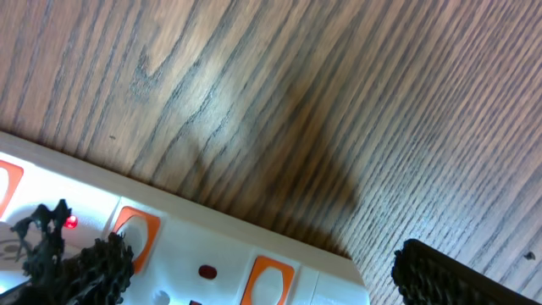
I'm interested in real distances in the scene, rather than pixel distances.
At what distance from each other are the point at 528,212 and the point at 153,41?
0.567 feet

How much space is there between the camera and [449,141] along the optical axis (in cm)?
11.3

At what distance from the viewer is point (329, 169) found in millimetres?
117

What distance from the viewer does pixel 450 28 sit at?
104 millimetres

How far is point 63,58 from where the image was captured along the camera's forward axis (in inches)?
4.45

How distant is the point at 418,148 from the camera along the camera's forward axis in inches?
4.48

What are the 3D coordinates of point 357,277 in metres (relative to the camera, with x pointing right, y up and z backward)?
(0.036, -0.051, -0.110)

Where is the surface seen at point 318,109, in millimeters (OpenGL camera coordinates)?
(20, 17, -112)

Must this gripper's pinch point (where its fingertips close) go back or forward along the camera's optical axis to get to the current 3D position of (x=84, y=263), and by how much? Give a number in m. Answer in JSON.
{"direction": "back", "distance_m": 0.023}

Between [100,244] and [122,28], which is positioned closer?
[100,244]

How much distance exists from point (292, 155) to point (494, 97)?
0.275ft

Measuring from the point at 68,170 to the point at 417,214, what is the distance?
14.6cm

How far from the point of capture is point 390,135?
0.371 feet

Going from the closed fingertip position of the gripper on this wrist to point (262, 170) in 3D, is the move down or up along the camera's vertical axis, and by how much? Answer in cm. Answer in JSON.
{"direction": "up", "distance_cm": 2.6}

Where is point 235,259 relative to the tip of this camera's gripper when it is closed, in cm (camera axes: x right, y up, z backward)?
(-1.2, -0.6, -0.8)

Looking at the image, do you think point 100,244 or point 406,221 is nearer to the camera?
point 100,244

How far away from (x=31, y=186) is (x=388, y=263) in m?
0.149

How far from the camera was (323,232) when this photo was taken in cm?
12.3

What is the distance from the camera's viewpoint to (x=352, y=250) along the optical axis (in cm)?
12.4

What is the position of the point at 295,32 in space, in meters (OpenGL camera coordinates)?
(0.010, 0.046, -0.107)

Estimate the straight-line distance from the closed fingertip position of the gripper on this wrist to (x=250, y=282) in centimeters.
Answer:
1.7

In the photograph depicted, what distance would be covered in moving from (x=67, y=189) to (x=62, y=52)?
0.187 feet

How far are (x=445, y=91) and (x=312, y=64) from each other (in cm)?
5.4

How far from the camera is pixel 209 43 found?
0.109 metres
